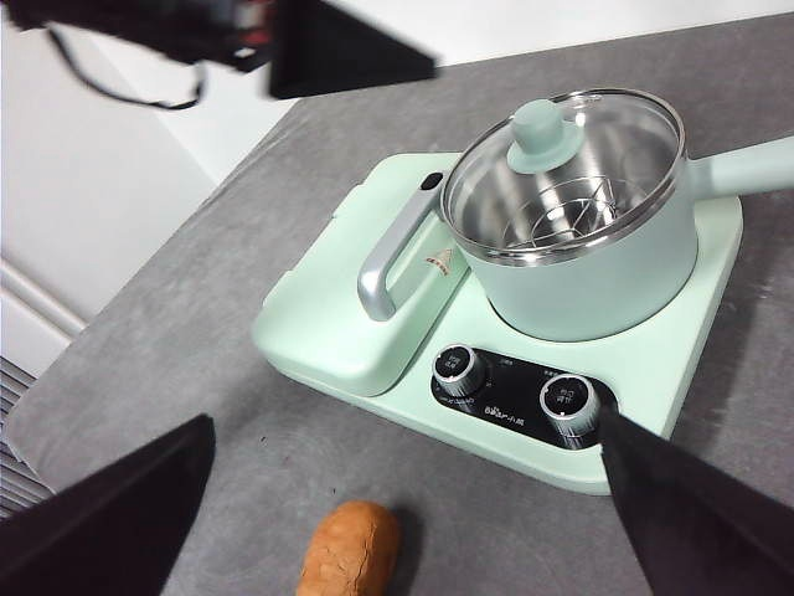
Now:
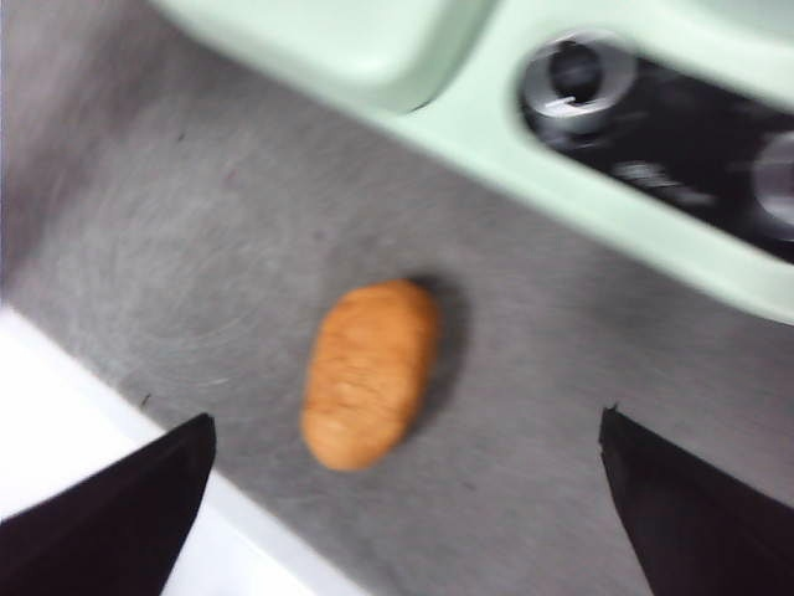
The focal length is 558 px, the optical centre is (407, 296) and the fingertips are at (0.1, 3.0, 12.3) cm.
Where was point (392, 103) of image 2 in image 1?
[365, 390]
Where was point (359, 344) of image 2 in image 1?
[336, 536]
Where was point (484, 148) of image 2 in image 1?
[418, 411]
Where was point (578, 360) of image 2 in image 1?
[487, 556]
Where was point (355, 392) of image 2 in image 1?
[329, 571]
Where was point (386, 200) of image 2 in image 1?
[377, 461]
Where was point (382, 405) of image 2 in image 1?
[346, 579]
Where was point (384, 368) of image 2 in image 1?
[350, 552]
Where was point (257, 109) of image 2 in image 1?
[310, 416]
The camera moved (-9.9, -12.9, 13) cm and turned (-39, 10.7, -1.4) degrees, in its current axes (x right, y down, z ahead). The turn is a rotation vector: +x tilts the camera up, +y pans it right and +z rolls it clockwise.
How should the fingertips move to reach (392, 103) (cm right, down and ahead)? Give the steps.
Match in image 1: (365, 390)
Lens distortion: small
Corrected for the turn = (365, 390) rotated by (39, -10.7, 1.4) degrees = (242, -27)
Disparity in x = 242 - 392 = -150 px
Pixels from centre = 242 - 407 = -165 px
Depth = (focal length × move right - pixels from centre × move ahead) / disparity = (558 × (-9.9) - (-165) × 13) / (-150) = (-5524.2 - (-2145)) / (-150) = -3379.2 / (-150) = 22.5 cm
Right of the camera = (x - centre x) × depth / focal length = (392 - 407) × 22.5 / 558 = -0.6 cm
Down from the camera = (y - centre y) × depth / focal length = (103 - 296) × 22.5 / 558 = -7.8 cm
From the fingertips = (right, down, depth) - fingertips = (-0.6, -7.8, 22.5) - (0.1, 3.0, 12.3) = (-0.7, -10.8, 10.2) cm
Is that point where the fingertips would close? no
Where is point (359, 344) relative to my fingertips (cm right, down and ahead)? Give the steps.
Match in image 1: (336, 536)
Lens distortion: small
Corrected for the turn = (336, 536) rotated by (39, -10.7, 1.4) degrees = (227, 136)
Disparity in y = 136 - 344 = -208 px
Pixels from centre = 136 - 296 = -160 px
Depth = (focal length × move down - pixels from centre × move ahead) / disparity = (558 × (-12.9) - (-160) × 13) / (-208) = (-7198.2 - (-2080)) / (-208) = -5118.2 / (-208) = 24.6 cm
Right of the camera = (x - centre x) × depth / focal length = (359 - 407) × 24.6 / 558 = -2.1 cm
Down from the camera = (y - centre y) × depth / focal length = (344 - 296) × 24.6 / 558 = 2.1 cm
From the fingertips = (right, down, depth) - fingertips = (-2.1, 2.1, 24.6) - (0.1, 3.0, 12.3) = (-2.2, -0.9, 12.3) cm
Is that point where the fingertips would close? no
